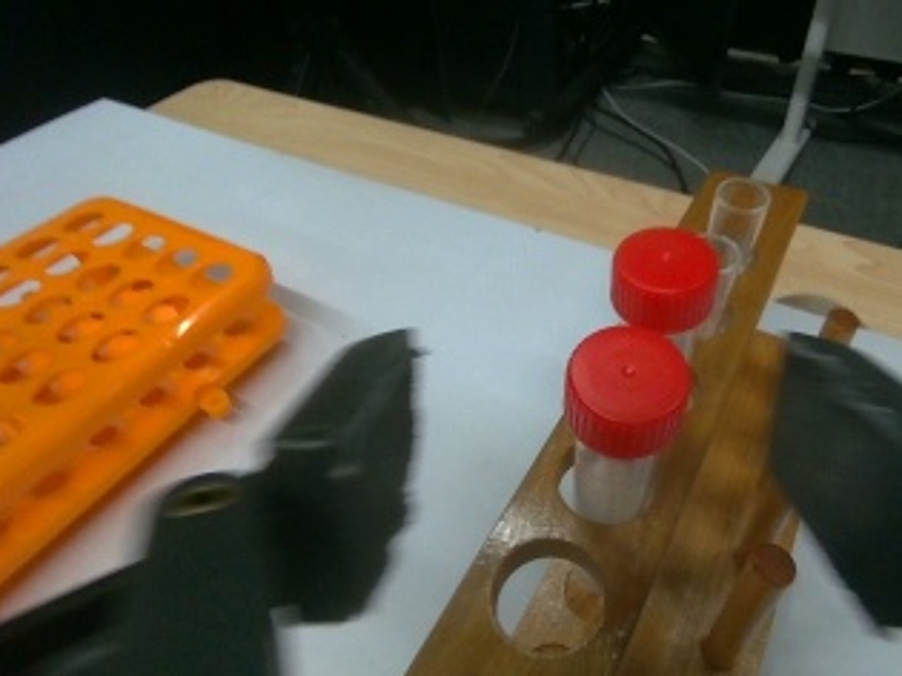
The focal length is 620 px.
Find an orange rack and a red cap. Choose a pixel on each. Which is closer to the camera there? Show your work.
Orange rack: pixel (95, 325), depth ~ 24.4 cm
Red cap: pixel (628, 368), depth ~ 10.4 cm
Comparison: 10.4 < 24.4
Closer to the camera: red cap
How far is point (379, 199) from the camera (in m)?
0.377
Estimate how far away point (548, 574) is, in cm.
19.9
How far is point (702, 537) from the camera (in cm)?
20.4
